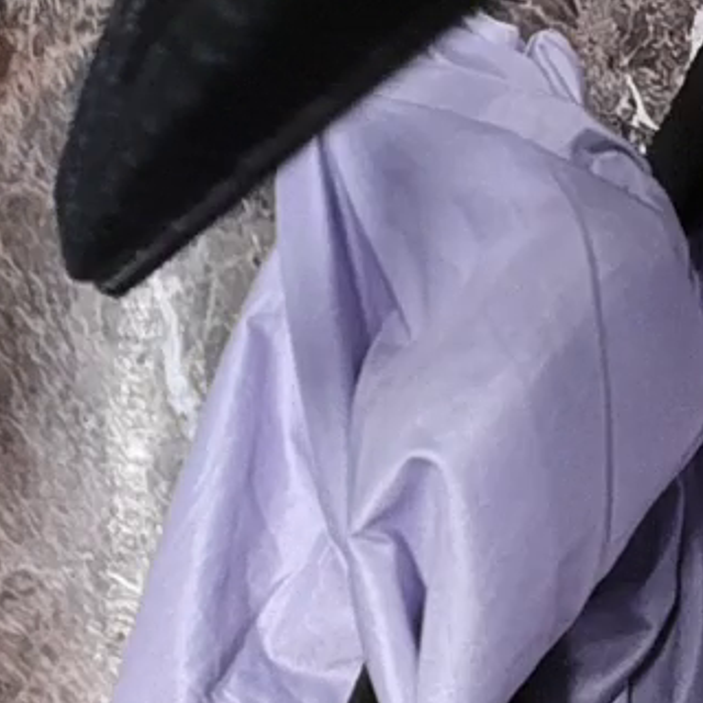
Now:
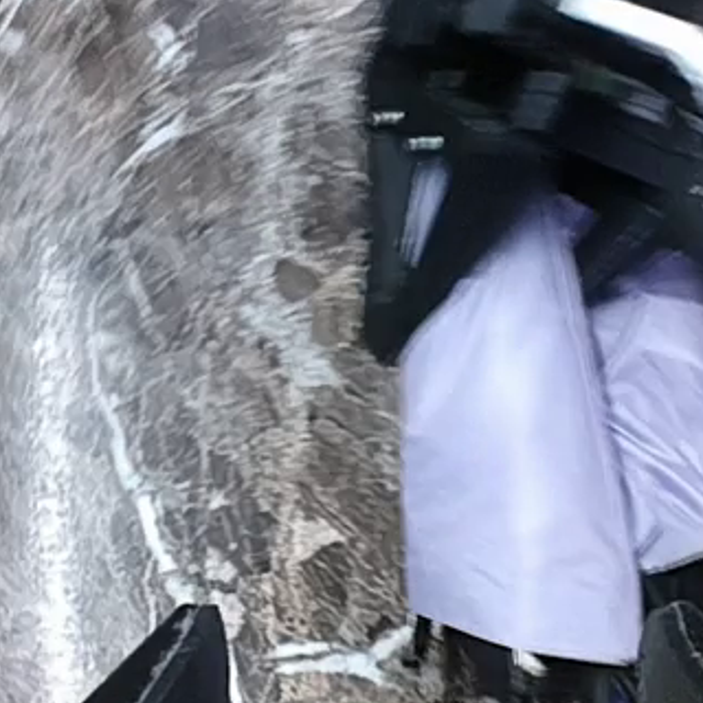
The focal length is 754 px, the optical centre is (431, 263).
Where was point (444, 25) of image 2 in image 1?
moved
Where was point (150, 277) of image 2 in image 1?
hidden
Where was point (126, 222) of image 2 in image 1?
hidden
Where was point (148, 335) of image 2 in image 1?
hidden
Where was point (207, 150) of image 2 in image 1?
out of view
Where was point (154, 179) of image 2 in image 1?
out of view
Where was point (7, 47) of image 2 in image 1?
out of view
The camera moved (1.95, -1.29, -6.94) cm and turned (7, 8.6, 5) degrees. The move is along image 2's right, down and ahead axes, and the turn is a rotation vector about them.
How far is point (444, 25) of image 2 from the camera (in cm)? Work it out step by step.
In image 1: it moved, so can't triangulate
Depth ≈ 16.5 cm
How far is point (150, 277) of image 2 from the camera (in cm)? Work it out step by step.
In image 1: hidden, so can't triangulate
Depth ≈ 23.9 cm
